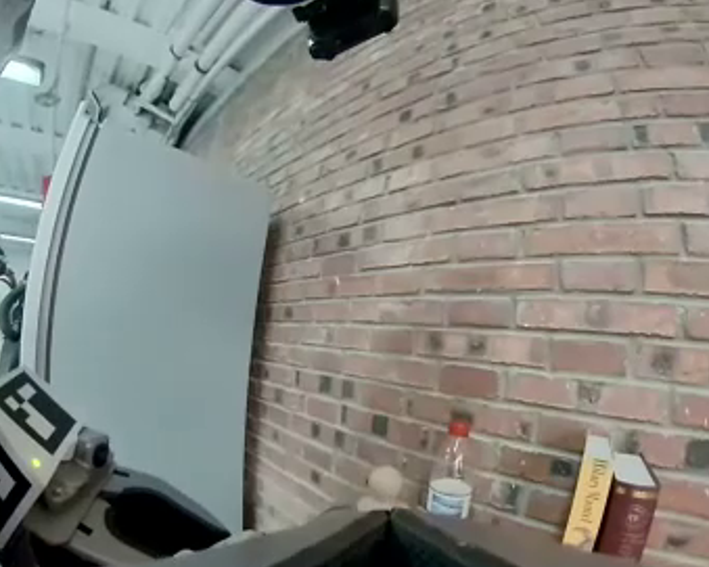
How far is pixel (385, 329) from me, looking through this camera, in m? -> Close to 0.625 meters.
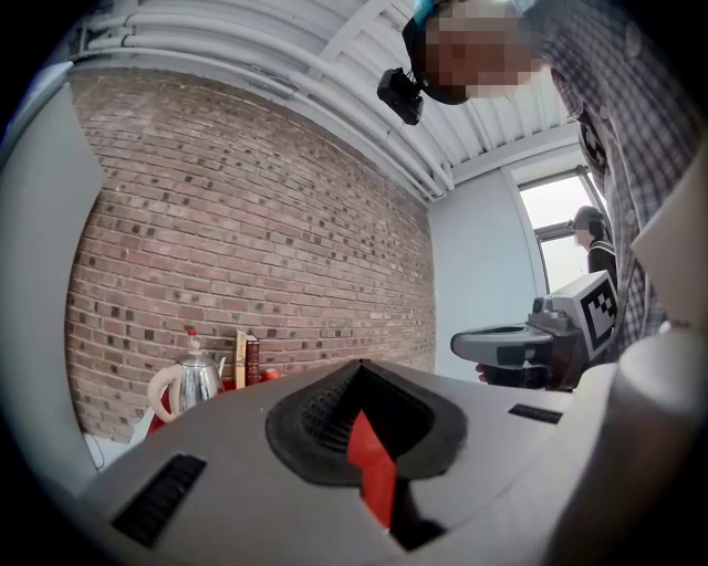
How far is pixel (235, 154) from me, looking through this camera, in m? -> Close to 0.653 meters.
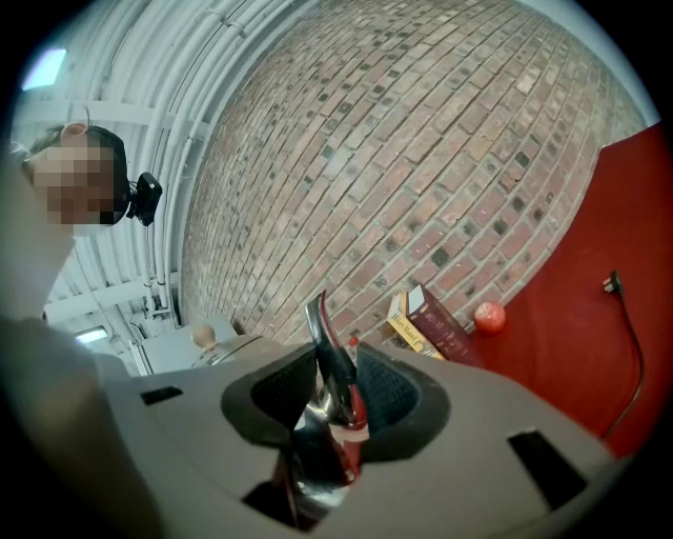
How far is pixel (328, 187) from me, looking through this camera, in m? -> Close to 0.474 meters.
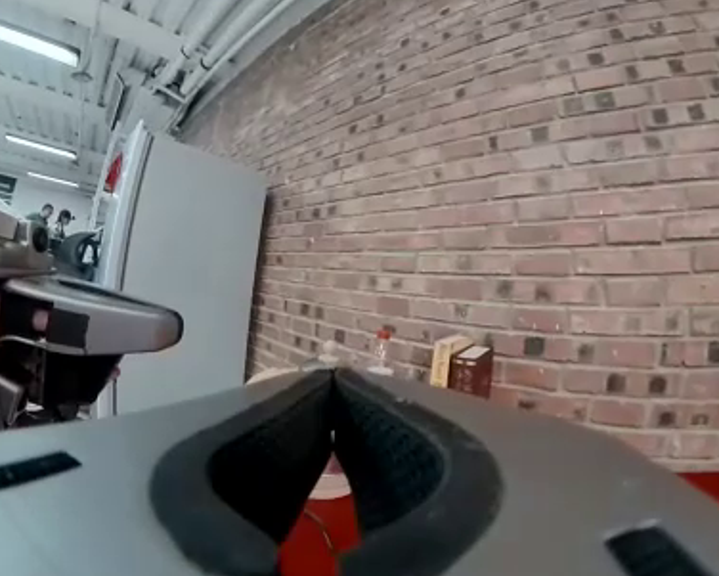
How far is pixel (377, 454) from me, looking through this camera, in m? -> Close to 0.088 meters.
